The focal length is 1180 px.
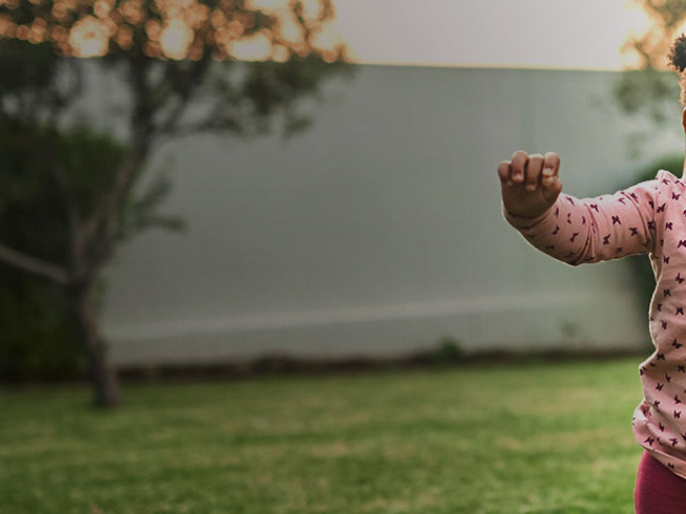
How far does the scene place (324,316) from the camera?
1113 centimetres

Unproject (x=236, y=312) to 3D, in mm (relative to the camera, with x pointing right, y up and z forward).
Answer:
(-942, -497, 10876)

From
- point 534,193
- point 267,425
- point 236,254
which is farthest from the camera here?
point 236,254

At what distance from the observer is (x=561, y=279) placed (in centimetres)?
1179

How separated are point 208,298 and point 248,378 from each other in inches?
39.2

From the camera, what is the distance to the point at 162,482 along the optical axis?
14.8 feet

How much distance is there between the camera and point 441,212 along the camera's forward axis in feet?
37.6

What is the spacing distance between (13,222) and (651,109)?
656 cm

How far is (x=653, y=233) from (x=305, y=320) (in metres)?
9.52

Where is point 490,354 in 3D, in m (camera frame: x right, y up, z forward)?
(1.42, -0.94, 11.34)

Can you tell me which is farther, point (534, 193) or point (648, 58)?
point (648, 58)

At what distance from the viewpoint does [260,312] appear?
10943 mm

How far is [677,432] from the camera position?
1.56 m

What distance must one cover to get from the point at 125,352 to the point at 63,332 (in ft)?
2.92

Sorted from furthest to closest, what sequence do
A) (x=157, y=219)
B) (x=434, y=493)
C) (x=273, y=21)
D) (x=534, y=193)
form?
(x=157, y=219)
(x=273, y=21)
(x=434, y=493)
(x=534, y=193)

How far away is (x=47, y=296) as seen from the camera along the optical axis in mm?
9605

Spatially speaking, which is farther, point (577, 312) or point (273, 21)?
point (577, 312)

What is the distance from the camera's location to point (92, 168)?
377 inches

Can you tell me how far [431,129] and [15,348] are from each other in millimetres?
4268

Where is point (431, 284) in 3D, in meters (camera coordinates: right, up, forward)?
(0.85, -0.27, 11.39)

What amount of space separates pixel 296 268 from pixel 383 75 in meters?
2.00

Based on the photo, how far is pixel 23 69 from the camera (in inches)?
294

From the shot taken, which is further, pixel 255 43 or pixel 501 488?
pixel 255 43
